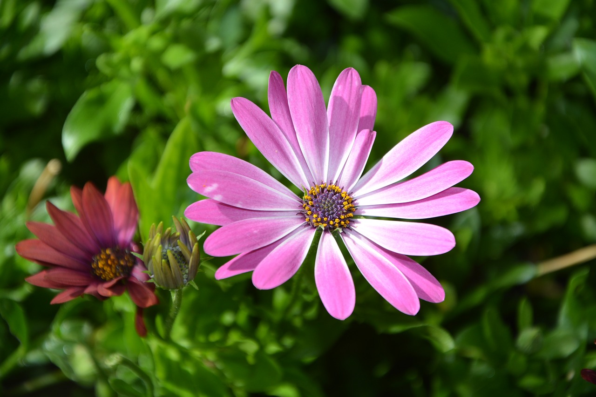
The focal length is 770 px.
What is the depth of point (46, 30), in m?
0.24
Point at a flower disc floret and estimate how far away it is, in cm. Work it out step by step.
Location: (328, 207)
Opposite edges: (302, 199), (353, 214)
Apparent size = sqrt((353 - 302)**2 + (214 - 199)**2) = 53 px
Actual size ~ 1.3 cm
Distance = focal length * actual size / apparent size = 770 * 1.3 / 53 = 18.9 cm
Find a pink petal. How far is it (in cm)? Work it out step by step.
Location: (427, 205)
Opposite edges: (359, 214), (479, 198)
Apparent size = sqrt((479 - 359)**2 + (214 - 198)**2) = 121 px
Actual size ~ 2.7 cm
Distance = focal length * actual size / apparent size = 770 * 2.7 / 121 = 17.2 cm
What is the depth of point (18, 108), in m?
0.24
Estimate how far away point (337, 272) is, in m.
0.17
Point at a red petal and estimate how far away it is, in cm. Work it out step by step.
Location: (47, 255)
Opposite edges: (15, 245), (89, 267)
Apparent size = sqrt((89 - 15)**2 + (267 - 245)**2) = 77 px
Actual size ~ 1.8 cm
Distance = focal length * actual size / apparent size = 770 * 1.8 / 77 = 18.0 cm
